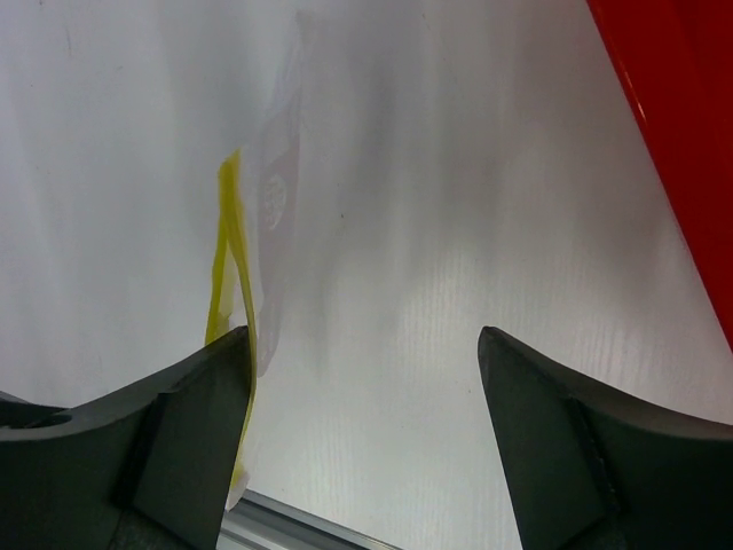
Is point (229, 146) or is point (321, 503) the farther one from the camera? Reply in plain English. When point (229, 146) and point (321, 503) are compared by camera distance, the farther is point (321, 503).
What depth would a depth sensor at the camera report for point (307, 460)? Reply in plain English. Point (307, 460) is at a depth of 29.7 centimeters.
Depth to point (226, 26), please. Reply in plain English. Along the camera's viewing axis, point (226, 26) is 22.7 centimeters out.
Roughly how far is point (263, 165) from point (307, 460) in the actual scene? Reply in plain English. The 3D distance between point (263, 165) and point (307, 460) comes to 19.0 centimeters.
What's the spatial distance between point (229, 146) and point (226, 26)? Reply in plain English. In the real scene, point (229, 146) and point (226, 26) are separated by 5.9 centimeters, point to point.
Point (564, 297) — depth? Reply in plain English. Point (564, 297) lies at roughly 19.4 centimeters from the camera.
